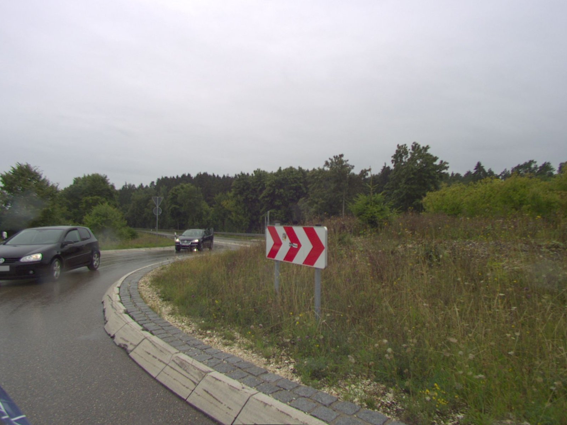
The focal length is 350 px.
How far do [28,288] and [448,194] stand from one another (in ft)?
42.7

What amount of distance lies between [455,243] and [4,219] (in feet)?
83.8

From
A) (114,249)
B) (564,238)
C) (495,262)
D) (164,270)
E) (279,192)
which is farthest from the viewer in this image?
(279,192)

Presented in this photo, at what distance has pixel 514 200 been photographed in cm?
1097

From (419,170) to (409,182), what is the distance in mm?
2504

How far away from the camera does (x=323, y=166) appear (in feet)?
167

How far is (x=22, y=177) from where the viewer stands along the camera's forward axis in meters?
22.0

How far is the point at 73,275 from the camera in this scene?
10.2 meters

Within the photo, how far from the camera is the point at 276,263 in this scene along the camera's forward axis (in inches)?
297

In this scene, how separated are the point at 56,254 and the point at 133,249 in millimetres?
13074

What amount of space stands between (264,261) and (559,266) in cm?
514

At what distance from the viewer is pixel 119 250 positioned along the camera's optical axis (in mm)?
21146

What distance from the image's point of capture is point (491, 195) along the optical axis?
11094mm

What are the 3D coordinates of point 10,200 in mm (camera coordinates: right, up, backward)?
(-16754, 691, -21023)

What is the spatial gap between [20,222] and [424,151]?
38708 millimetres

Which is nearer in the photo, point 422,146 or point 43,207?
point 43,207

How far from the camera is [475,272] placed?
5.28 meters

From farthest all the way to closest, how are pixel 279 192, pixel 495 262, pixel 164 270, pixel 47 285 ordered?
pixel 279 192 → pixel 164 270 → pixel 47 285 → pixel 495 262

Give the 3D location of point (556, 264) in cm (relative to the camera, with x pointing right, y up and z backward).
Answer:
(397, -74, -531)

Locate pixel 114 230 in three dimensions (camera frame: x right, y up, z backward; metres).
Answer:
(-16.40, -1.71, -33.64)

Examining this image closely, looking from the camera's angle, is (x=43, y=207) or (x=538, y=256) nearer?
(x=538, y=256)

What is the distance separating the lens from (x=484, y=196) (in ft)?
34.7

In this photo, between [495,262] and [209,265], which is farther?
[209,265]
